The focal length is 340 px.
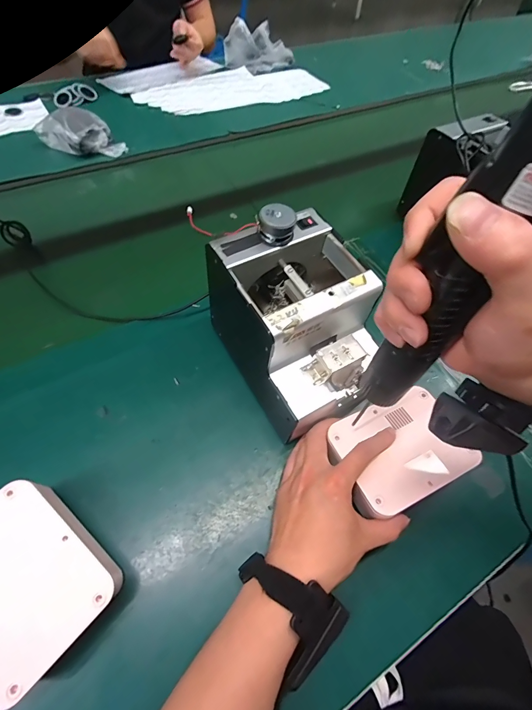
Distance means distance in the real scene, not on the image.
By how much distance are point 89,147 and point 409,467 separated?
75.9cm

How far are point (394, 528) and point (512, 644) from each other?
24.6cm

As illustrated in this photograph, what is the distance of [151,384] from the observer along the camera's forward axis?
0.409 meters

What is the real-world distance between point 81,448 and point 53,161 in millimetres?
602

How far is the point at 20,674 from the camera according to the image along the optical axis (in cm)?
23.9

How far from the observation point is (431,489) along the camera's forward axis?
0.314m

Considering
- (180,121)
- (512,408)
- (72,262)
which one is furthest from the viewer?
(180,121)

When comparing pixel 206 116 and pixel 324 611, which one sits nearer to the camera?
pixel 324 611

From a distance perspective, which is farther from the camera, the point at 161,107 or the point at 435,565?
the point at 161,107

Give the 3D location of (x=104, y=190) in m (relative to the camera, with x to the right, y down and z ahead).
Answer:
(-0.331, -0.337, 0.699)

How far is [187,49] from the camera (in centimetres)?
84.8

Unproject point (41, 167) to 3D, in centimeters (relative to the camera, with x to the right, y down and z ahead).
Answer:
(-42.7, -35.6, 65.1)

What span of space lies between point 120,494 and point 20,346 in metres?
0.234

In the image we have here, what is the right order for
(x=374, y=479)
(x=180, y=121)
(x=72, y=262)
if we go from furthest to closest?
1. (x=180, y=121)
2. (x=72, y=262)
3. (x=374, y=479)

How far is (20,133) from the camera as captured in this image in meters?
0.699

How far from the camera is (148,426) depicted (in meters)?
0.383

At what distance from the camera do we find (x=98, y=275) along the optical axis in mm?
486

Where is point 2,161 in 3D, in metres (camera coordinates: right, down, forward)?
(-0.498, -0.365, 0.646)

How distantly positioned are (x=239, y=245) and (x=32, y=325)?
307mm

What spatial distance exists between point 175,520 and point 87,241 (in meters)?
0.483

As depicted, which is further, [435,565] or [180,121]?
[180,121]

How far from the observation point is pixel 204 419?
0.394 metres

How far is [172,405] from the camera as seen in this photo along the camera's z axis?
1.307ft
